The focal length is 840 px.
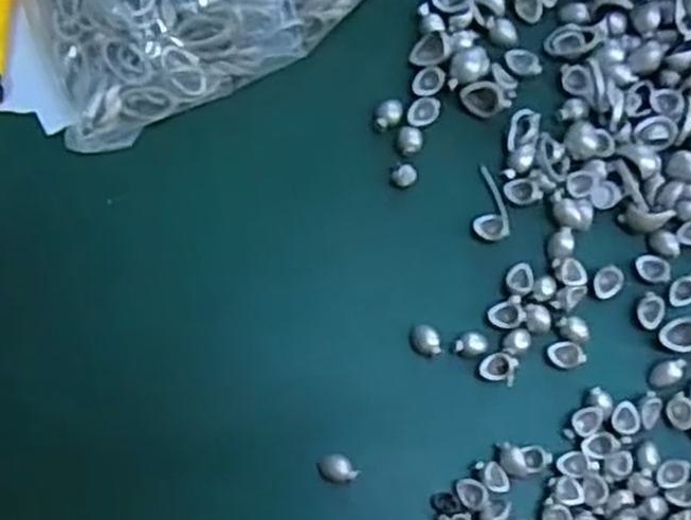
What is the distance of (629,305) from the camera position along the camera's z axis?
0.253m

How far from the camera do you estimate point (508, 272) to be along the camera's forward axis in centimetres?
25.0

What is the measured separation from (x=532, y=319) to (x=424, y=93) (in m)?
0.074

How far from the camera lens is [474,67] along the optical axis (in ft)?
0.858

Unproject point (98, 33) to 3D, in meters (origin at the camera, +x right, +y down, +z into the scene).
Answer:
(-0.068, -0.061, 0.241)

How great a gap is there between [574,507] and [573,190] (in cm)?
9.3

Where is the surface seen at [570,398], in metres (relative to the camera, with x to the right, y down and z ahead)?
(0.066, 0.041, 0.245)

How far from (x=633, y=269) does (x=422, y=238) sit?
0.064 meters

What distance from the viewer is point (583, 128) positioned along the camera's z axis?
0.262 m

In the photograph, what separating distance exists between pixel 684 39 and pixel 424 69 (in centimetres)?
8.0

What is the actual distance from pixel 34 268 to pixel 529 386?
0.145 meters

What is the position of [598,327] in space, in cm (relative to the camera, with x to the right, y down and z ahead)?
(7.4, 2.1, 25.1)

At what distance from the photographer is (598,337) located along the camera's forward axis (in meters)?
0.250

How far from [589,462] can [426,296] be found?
0.219 feet

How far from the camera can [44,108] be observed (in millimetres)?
246

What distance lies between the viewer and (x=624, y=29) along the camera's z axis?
0.272m

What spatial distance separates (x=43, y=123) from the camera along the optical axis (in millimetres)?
245

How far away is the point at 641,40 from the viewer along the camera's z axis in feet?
0.895
